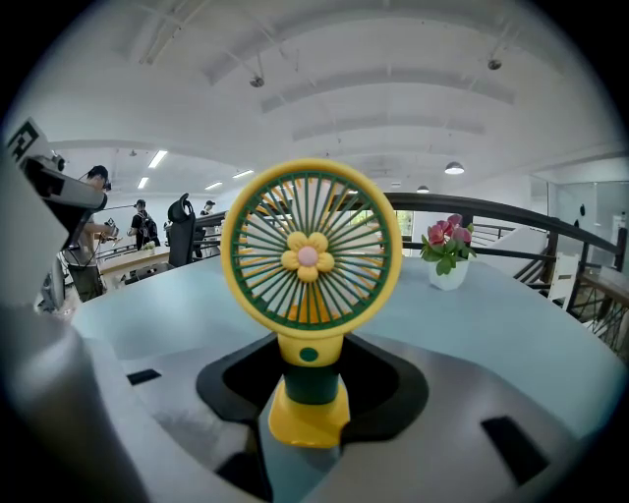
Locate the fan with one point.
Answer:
(310, 246)

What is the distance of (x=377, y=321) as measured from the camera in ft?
0.653

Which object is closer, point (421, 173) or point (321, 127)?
point (321, 127)

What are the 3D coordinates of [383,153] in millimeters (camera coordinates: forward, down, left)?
(4099, -3423, -2316)

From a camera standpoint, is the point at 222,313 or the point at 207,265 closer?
the point at 222,313

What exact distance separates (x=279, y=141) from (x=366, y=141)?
101.39 inches

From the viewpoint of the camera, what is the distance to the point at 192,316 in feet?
0.689

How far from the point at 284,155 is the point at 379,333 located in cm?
498.8

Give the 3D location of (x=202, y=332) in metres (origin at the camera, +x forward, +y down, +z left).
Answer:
(0.177, 0.114, 0.166)

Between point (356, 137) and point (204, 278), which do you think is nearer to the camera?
point (204, 278)

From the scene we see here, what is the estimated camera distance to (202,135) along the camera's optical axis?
69.23 inches

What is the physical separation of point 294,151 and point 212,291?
5310 mm

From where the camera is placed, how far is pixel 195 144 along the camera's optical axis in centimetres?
171.5

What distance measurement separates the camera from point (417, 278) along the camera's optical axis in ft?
1.067

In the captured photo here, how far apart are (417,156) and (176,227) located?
6335 mm

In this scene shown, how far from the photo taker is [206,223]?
1.118 meters

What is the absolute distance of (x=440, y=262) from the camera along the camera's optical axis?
0.228 meters

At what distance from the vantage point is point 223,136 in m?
2.109
